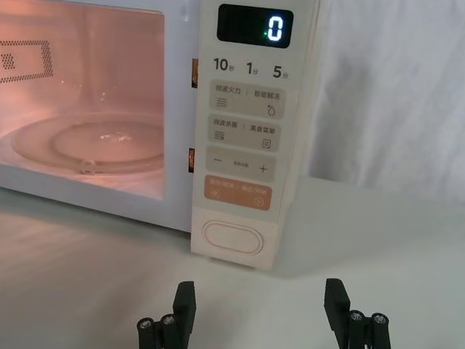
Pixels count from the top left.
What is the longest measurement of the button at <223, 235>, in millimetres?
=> I'd guess 58mm.
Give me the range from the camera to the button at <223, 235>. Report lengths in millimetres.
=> 305mm or so.
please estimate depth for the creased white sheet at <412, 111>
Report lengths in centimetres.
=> The creased white sheet at <412, 111> sits about 55.8cm away.
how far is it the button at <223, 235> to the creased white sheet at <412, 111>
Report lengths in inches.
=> approx 17.0in
